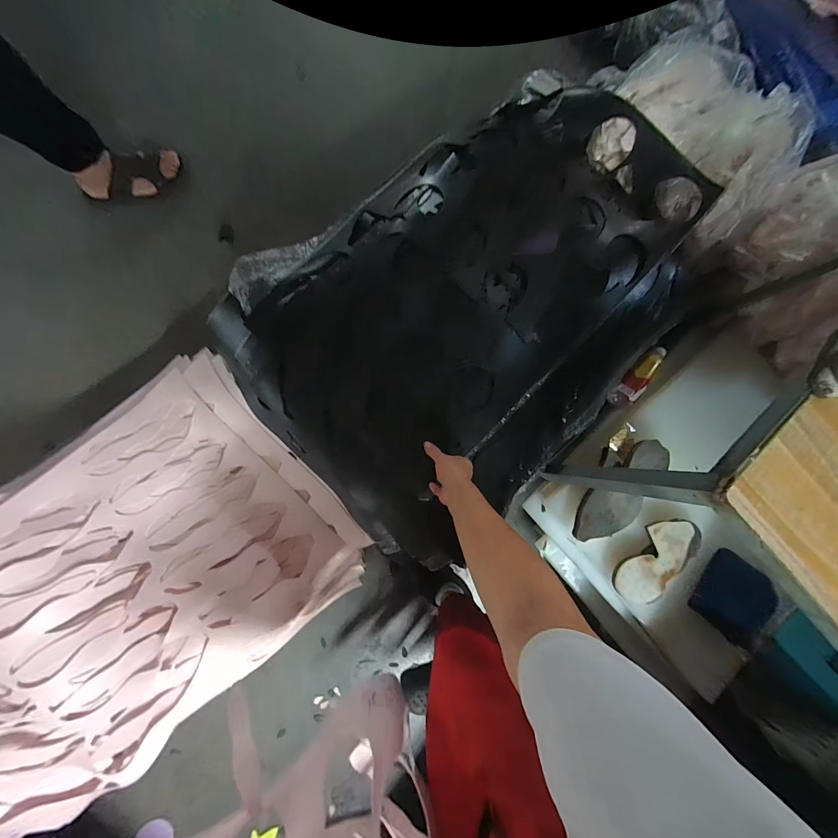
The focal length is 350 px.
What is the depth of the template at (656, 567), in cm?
76.4
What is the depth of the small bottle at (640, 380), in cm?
83.9
